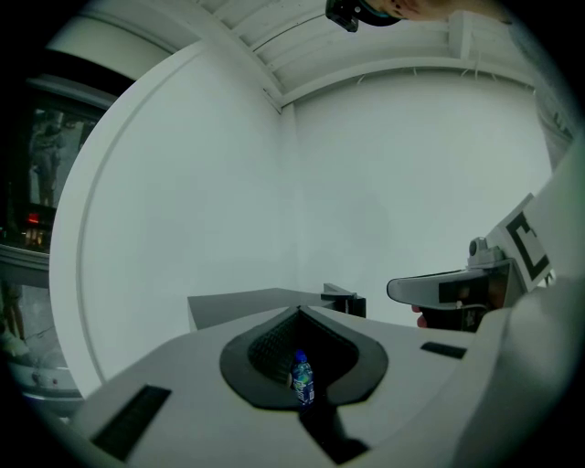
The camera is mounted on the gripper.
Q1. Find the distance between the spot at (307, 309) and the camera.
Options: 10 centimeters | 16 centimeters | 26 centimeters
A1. 10 centimeters

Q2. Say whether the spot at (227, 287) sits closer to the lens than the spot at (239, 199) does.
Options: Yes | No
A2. Yes

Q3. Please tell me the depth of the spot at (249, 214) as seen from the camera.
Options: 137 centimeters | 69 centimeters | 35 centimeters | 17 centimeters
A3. 69 centimeters

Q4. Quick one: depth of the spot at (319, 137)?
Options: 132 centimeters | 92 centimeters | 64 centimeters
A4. 92 centimeters

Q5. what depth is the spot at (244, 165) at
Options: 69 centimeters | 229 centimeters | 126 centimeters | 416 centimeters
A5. 69 centimeters

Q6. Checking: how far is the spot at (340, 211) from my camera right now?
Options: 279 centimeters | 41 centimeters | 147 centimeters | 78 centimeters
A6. 78 centimeters

